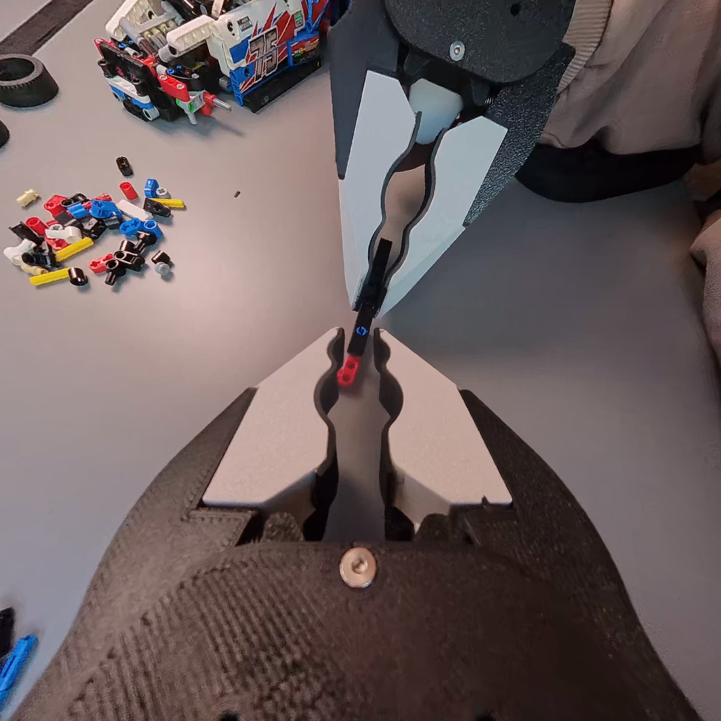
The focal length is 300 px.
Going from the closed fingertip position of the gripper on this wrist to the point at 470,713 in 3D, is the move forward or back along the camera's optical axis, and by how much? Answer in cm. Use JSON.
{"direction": "back", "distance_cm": 11.6}

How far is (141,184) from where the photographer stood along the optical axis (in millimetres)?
216

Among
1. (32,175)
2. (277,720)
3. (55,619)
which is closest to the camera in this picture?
(277,720)

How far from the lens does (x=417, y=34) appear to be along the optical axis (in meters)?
0.115

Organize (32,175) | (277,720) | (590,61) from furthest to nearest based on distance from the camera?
(32,175) > (590,61) > (277,720)

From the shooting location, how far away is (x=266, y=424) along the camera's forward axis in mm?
83

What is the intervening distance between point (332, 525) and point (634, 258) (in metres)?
0.288

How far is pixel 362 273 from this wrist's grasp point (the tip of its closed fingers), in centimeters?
3.1

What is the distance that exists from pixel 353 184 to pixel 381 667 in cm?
15.7

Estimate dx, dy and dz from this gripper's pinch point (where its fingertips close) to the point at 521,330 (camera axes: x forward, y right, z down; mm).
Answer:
(47, 106, -5)

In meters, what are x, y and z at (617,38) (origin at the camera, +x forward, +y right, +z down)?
(0.163, 0.138, -0.173)

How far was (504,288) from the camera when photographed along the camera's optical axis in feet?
0.692

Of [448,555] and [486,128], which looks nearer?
[448,555]

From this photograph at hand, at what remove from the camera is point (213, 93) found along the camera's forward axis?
25.7 cm

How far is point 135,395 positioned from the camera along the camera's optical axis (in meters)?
0.161

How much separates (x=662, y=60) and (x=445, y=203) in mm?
189

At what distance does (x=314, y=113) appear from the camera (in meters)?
0.264

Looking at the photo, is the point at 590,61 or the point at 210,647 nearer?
the point at 210,647

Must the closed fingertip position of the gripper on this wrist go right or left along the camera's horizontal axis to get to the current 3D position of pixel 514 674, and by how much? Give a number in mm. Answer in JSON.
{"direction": "right", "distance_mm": 20}

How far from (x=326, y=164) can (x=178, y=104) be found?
116 millimetres

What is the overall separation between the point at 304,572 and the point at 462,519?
0.033m

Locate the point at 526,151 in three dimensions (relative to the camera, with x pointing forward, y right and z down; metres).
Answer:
(0.133, 0.073, -0.092)

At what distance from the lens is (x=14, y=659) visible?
11.6 centimetres

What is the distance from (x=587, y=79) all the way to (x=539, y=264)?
106 mm

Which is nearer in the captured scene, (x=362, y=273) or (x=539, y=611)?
(x=539, y=611)

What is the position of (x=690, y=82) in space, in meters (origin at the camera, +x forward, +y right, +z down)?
(0.196, 0.213, -0.180)

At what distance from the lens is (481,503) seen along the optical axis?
0.210ft
